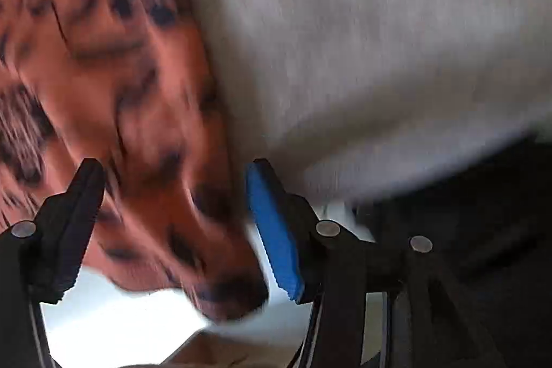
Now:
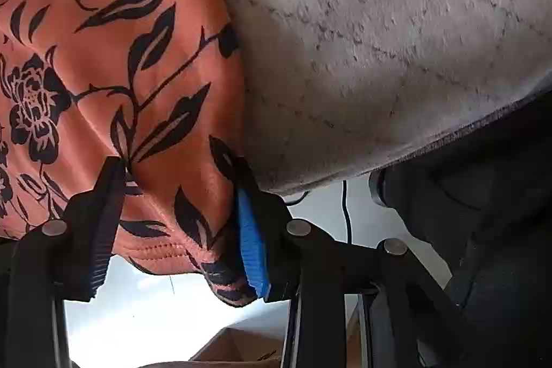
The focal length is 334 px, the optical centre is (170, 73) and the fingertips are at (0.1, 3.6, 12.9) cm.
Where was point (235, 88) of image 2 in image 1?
[215, 142]
